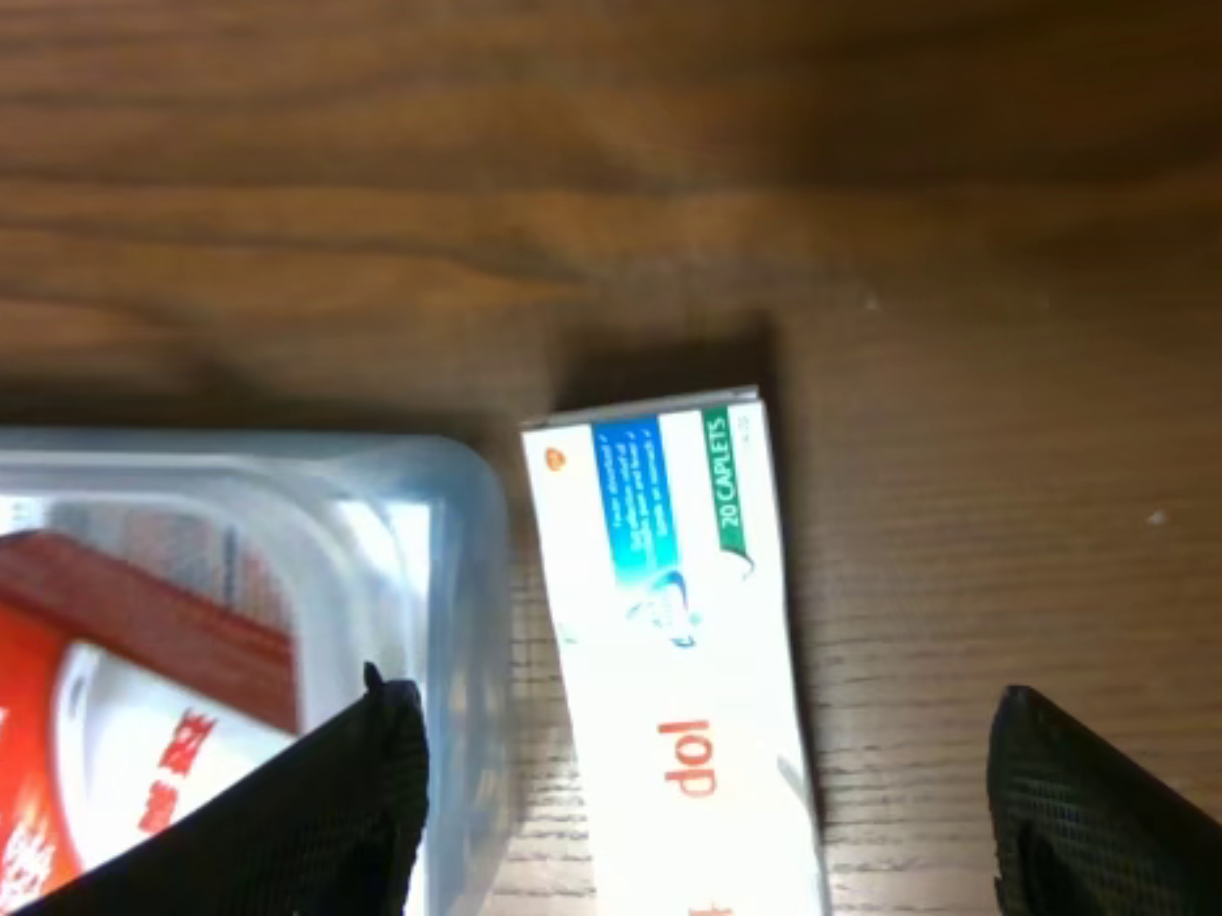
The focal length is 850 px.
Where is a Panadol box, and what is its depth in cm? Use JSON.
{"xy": [652, 469], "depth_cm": 17.5}
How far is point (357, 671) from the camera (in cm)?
16.9
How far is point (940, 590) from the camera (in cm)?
19.8
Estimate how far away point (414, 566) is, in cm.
17.7
